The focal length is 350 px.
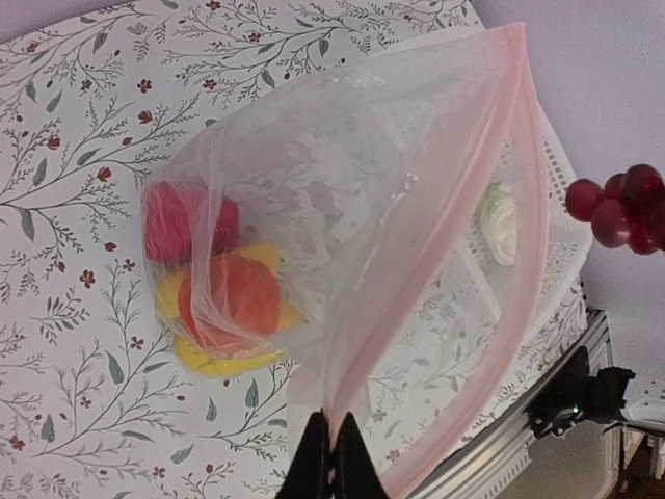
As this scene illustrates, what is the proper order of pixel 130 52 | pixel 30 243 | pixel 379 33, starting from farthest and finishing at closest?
pixel 379 33, pixel 130 52, pixel 30 243

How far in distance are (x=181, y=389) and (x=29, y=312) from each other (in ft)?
0.58

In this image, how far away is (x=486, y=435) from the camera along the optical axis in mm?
437

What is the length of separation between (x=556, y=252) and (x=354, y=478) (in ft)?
1.60

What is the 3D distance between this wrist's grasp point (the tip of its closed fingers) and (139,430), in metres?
0.30

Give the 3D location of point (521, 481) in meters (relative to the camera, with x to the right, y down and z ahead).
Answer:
(0.333, 0.411, 0.459)

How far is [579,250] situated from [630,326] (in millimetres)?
356

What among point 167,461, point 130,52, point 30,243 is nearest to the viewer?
point 30,243

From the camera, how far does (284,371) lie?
34.8cm

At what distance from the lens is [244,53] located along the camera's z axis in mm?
372

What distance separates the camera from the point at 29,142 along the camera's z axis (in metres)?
0.27

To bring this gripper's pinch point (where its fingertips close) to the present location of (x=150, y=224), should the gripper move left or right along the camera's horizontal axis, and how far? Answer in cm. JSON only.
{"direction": "left", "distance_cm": 17.0}

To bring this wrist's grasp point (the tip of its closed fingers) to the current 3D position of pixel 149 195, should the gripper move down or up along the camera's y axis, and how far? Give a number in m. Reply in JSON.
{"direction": "up", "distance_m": 0.100}

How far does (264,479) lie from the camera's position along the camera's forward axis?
0.32 meters

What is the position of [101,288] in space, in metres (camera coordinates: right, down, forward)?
(-0.220, 0.042, 0.292)

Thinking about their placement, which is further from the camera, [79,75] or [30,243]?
[79,75]

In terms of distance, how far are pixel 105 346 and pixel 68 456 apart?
0.14 m

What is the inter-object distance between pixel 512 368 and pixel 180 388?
1.494ft

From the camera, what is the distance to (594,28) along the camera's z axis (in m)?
0.41

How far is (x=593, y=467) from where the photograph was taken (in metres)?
0.56

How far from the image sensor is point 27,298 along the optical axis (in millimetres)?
260

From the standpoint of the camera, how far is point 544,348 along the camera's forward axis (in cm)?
50.1

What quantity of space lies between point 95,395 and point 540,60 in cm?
84.2

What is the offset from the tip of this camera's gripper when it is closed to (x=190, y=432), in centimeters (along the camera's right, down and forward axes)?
(-14.0, 13.7, 21.1)

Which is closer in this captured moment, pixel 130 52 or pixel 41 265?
pixel 41 265

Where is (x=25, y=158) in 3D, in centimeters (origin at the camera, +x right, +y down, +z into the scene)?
(-32.0, -9.1, 27.0)
